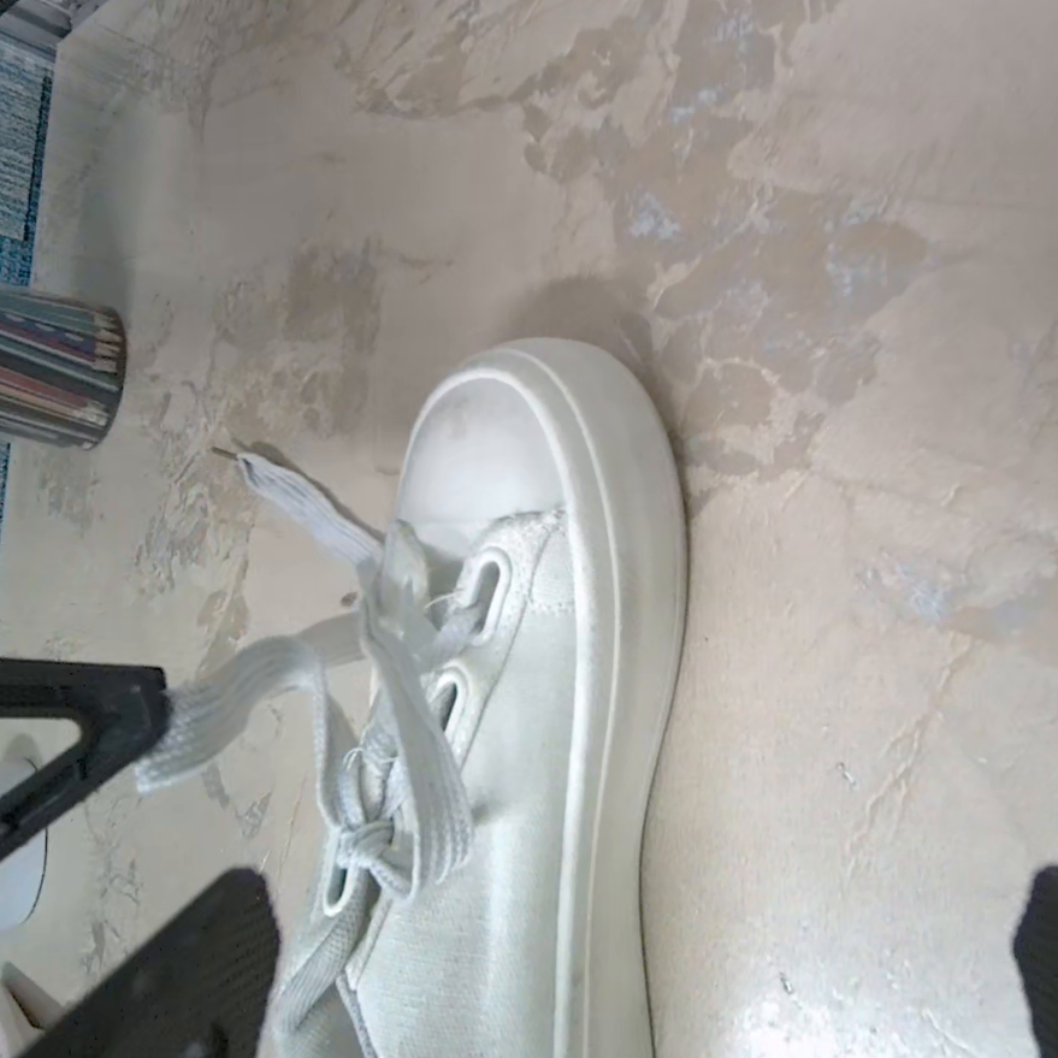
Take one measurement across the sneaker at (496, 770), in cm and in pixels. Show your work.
Physical span ≈ 8.9 cm
Opposite edges: (318, 761), (651, 778)
Apparent span = √((651 - 318)² + (778 - 761)²) = 333 px
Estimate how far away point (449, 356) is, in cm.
31.0
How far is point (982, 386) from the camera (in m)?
0.195
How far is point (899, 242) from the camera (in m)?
0.211
